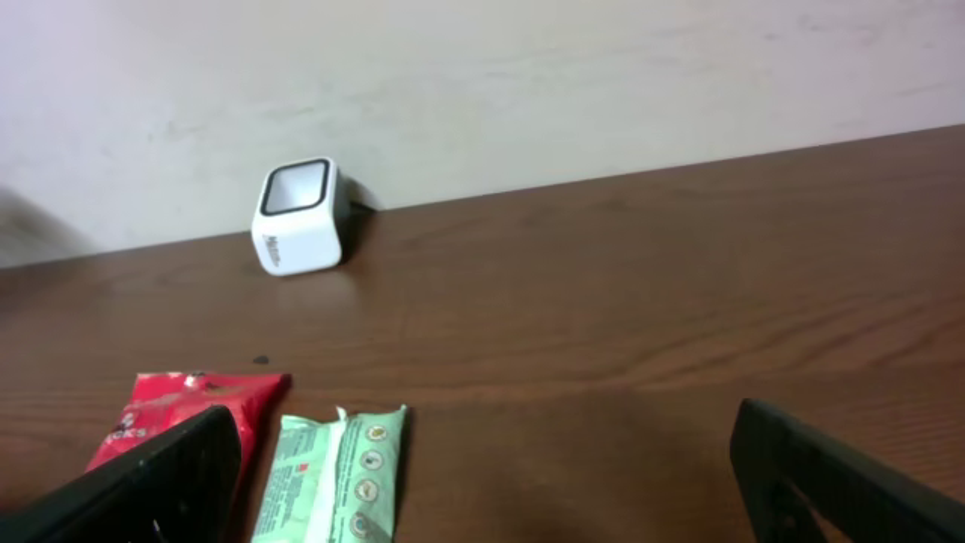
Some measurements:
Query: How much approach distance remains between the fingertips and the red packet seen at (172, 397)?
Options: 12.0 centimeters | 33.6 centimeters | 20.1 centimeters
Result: 20.1 centimeters
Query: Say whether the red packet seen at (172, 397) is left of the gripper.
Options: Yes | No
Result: Yes
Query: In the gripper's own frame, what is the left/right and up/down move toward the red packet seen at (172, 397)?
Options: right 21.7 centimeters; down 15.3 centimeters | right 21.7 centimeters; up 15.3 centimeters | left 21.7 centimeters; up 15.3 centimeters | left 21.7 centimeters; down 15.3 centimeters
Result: left 21.7 centimeters; down 15.3 centimeters
